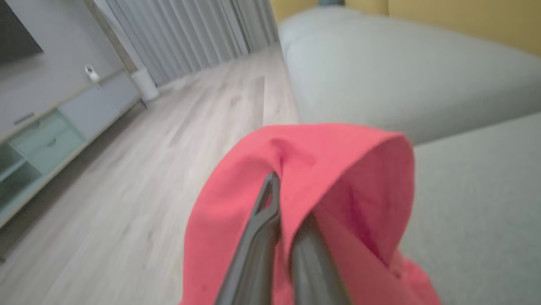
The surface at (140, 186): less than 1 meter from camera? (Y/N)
N.
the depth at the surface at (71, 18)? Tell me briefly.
Somewhere near 2.43 meters.
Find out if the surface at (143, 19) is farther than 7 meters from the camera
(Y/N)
N.
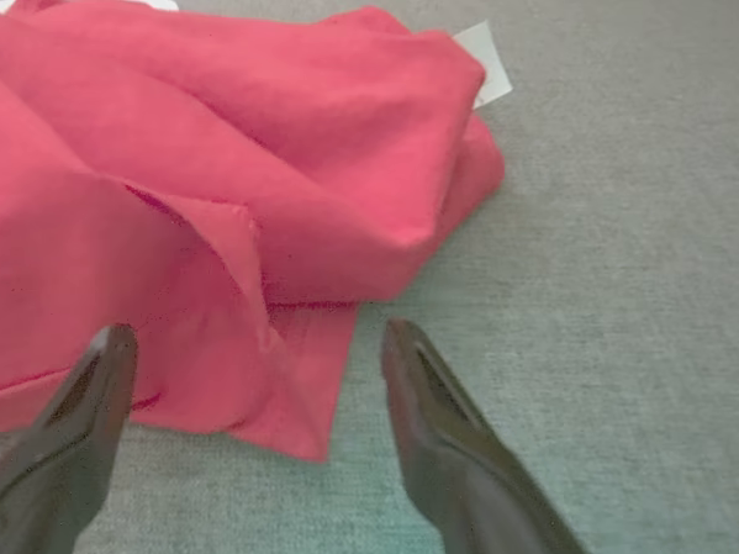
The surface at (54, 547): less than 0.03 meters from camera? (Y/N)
N.
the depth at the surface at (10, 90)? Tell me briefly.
Somewhere near 0.12 meters.
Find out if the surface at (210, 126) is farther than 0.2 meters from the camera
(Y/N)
N.
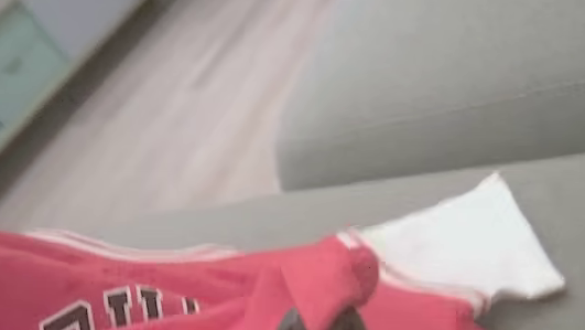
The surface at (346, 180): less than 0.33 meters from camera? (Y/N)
N.
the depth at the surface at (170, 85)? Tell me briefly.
Somewhere near 2.21 meters.
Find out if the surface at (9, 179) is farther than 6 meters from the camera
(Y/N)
N.
